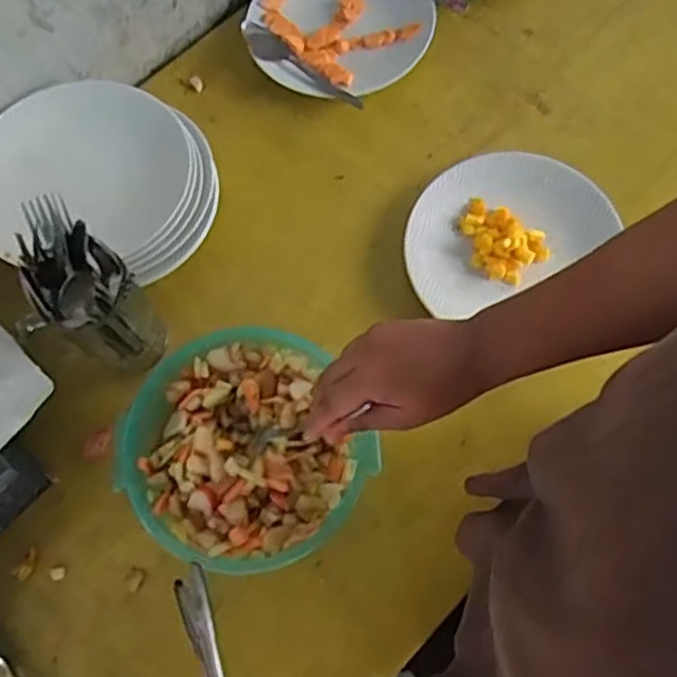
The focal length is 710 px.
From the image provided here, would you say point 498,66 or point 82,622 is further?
point 498,66

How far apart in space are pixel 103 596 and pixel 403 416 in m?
0.312

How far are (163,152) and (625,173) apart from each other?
1.504 feet

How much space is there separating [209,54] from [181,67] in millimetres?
34

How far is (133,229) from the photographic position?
0.695 m

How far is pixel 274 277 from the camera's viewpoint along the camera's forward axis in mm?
708

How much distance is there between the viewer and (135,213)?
695 mm

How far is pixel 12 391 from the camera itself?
21.58 inches

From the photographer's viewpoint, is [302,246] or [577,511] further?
[302,246]

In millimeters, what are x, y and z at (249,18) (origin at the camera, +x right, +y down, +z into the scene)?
(-97, -349, 770)

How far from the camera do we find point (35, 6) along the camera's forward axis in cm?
63.3

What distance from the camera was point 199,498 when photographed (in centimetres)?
56.8

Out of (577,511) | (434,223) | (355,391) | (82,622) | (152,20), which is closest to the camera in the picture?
(577,511)

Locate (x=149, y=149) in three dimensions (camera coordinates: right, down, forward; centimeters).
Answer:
(-18.1, -18.2, 68.6)

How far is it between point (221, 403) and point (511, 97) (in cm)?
43.5

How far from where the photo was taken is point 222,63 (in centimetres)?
76.9

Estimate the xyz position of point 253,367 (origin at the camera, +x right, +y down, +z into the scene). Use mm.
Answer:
(-72, 24, 611)

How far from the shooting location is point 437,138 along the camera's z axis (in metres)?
0.728

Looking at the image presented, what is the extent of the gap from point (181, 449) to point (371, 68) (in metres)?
0.435

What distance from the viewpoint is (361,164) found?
0.720 meters

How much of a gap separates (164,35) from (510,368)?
55.0 cm

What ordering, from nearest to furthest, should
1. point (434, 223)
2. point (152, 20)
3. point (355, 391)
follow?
1. point (355, 391)
2. point (434, 223)
3. point (152, 20)
